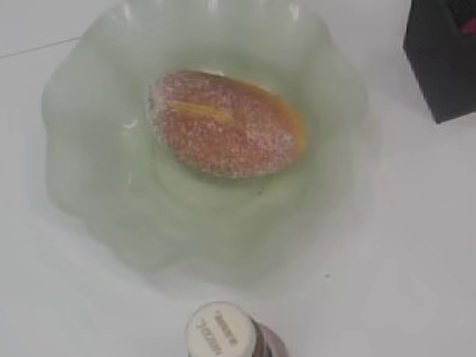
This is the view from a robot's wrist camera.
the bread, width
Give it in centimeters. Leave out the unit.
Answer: 6.2
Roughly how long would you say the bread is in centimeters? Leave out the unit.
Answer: 10.9
